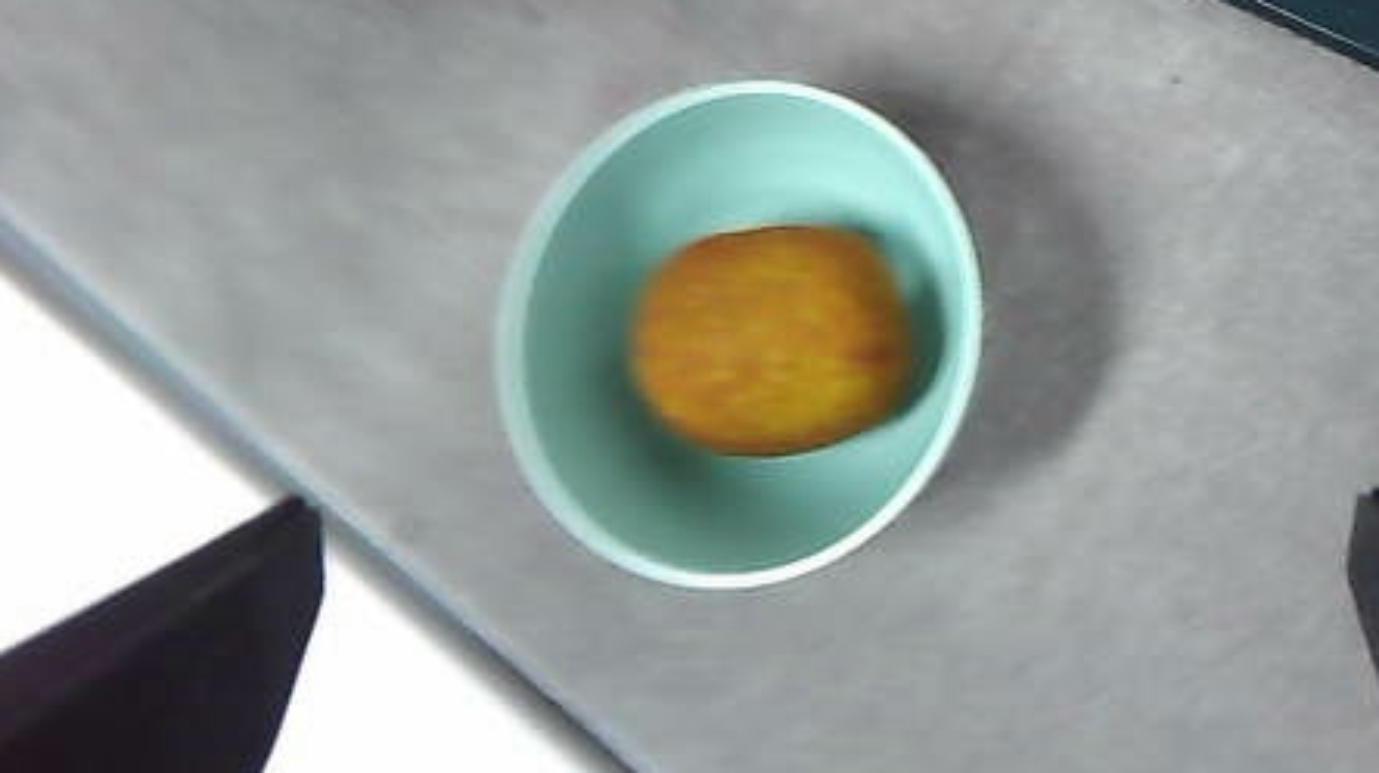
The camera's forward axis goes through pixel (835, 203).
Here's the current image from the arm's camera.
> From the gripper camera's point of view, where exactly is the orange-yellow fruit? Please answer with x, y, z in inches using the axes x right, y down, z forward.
-0.6, 1.3, 13.3
